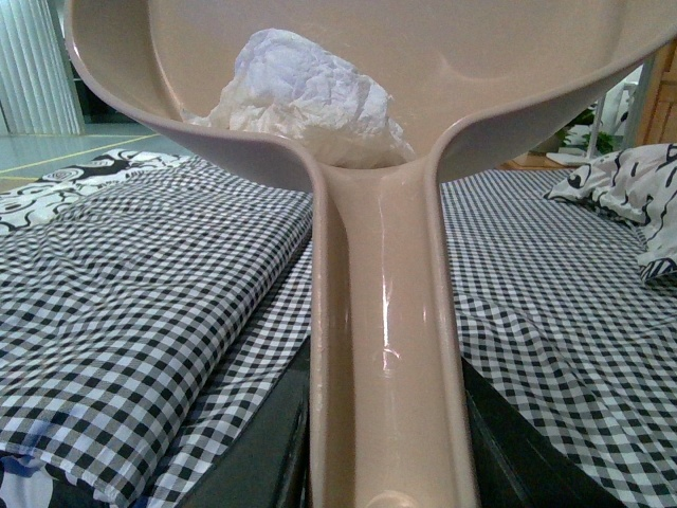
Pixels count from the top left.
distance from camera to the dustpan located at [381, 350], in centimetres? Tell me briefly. In camera coordinates, the dustpan located at [381, 350] has a depth of 8.4 cm.
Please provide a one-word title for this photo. Housekeeping
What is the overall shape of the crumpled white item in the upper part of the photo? An irregular, rounded lump
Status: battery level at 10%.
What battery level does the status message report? The status message reports a battery level of 10%.
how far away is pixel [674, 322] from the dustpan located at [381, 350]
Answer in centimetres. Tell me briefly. The distance from the dustpan located at [381, 350] to pixel [674, 322] is 70.9 cm.
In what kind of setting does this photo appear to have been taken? Indoors, in a furnished room
